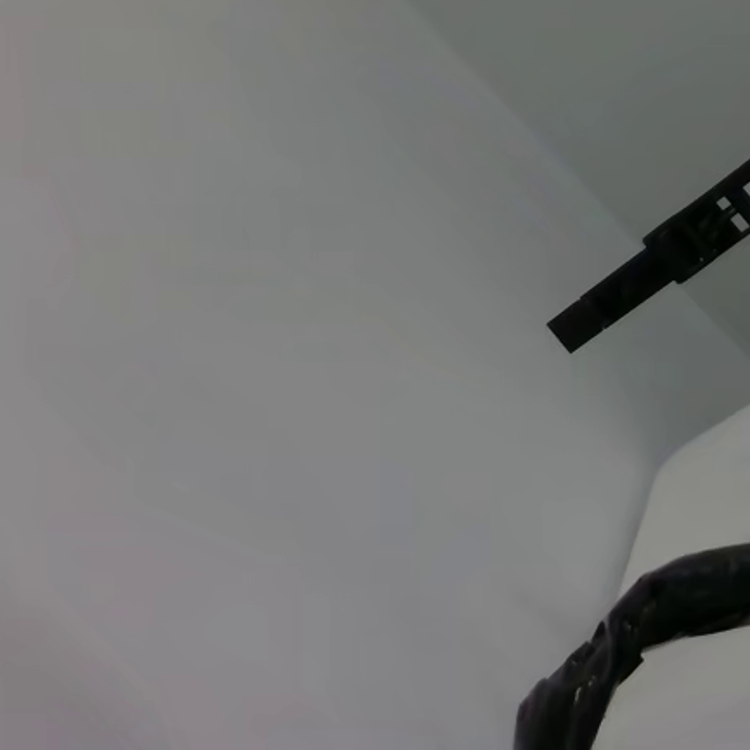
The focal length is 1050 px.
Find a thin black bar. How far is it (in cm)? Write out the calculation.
Location: (686, 248)
Edge pixels: (681, 210), (716, 257)
Apparent size = √((716 − 681)² + (257 − 210)²) = 59 px
Physical size ≈ 4.0 cm
Distance from the camera = focal length × physical size / apparent size = 1050 × 4.0 / 59 = 71.2 cm
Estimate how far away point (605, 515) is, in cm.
71.9
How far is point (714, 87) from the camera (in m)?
0.937
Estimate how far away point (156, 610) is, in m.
0.453
